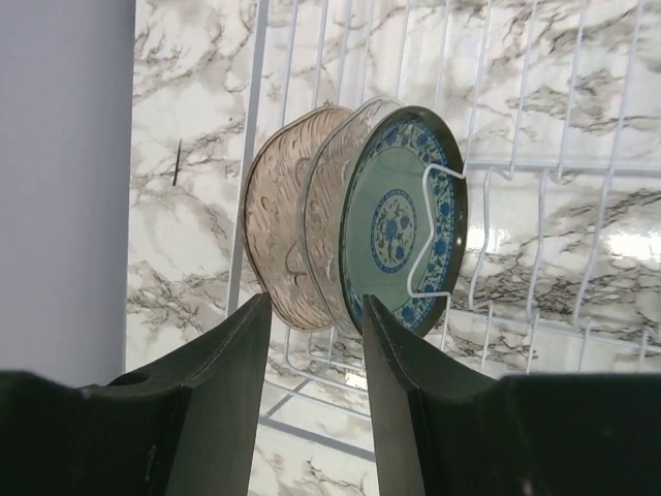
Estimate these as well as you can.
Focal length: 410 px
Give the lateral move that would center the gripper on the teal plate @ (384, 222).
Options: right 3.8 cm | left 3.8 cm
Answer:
right 3.8 cm
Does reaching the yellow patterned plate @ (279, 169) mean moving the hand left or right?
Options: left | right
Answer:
left
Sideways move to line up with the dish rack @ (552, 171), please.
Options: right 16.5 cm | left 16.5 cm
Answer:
right 16.5 cm
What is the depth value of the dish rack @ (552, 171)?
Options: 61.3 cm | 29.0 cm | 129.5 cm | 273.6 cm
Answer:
29.0 cm
